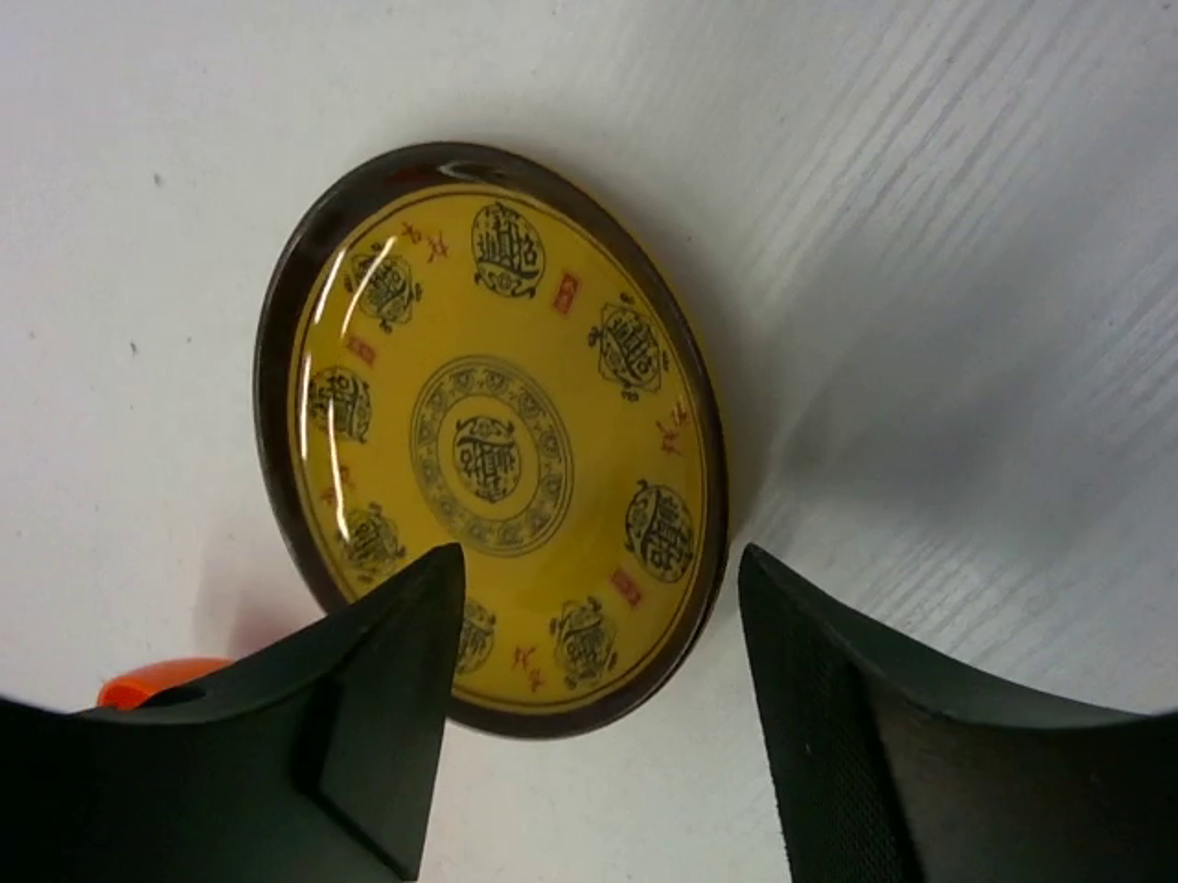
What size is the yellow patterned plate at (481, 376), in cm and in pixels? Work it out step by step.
True size ≈ 15.3 cm
Edges: (393, 152), (586, 729)
Size in the image = √((586 - 393)² + (729 - 152)²) = 608 px
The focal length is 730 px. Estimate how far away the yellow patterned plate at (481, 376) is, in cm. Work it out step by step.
Distance = focal length × true size / size in the image = 730 × 15.3 / 608 = 18.4 cm
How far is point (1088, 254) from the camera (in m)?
0.12
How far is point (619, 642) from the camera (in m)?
0.18
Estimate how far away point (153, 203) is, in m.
0.25
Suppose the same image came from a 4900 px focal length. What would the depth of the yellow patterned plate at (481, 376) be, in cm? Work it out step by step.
Distance = focal length × true size / size in the image = 4900 × 15.3 / 608 = 123.3 cm
